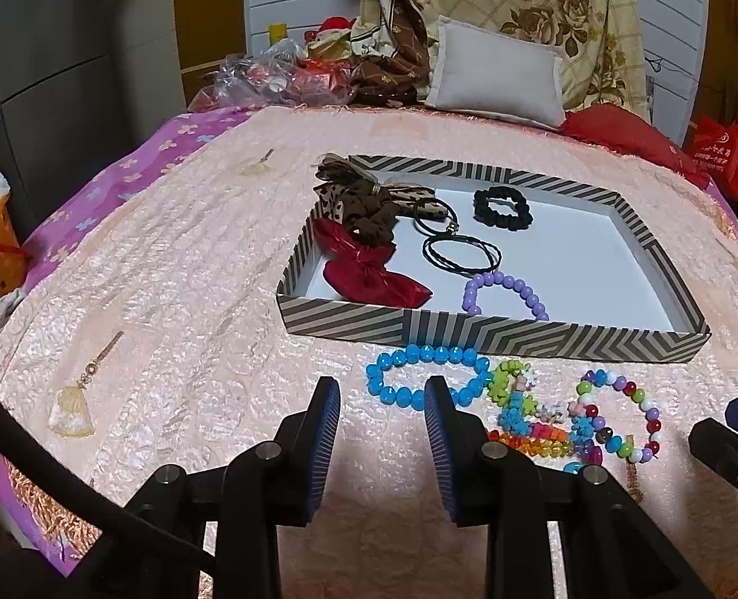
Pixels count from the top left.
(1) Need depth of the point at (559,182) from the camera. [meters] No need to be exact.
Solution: 0.33 meters.
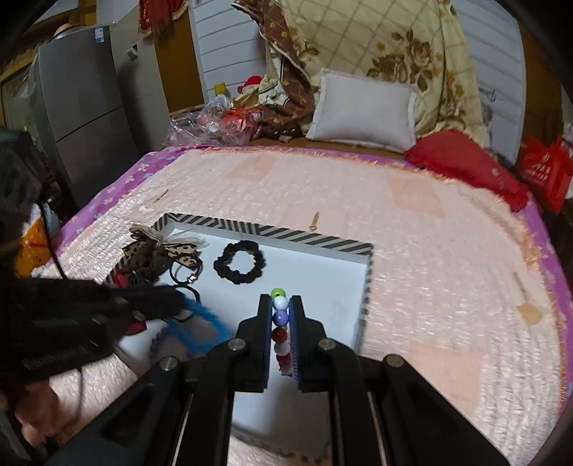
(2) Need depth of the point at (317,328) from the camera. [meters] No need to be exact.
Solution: 0.09 meters.
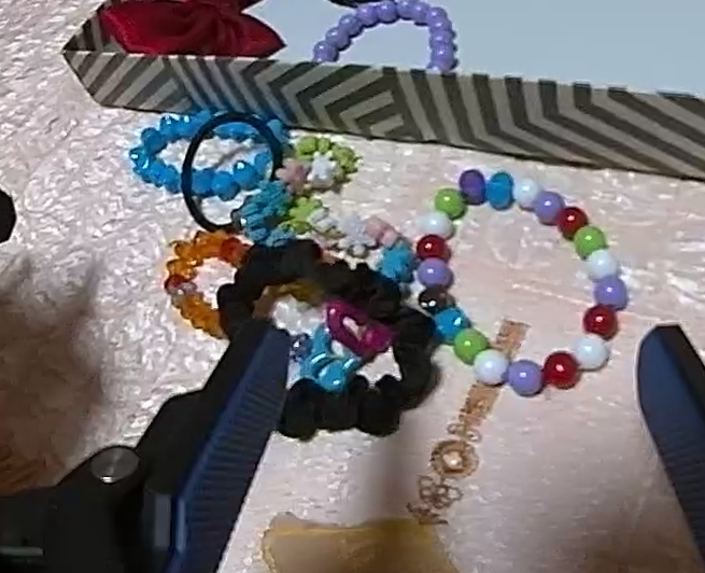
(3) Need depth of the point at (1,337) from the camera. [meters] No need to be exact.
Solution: 0.24 meters.
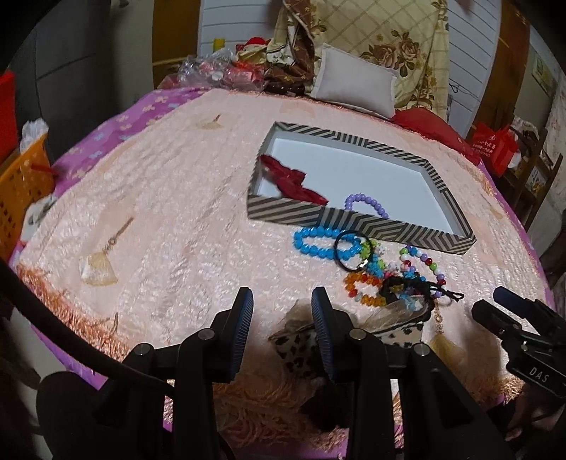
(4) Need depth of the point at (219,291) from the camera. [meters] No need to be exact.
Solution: 0.19 meters.
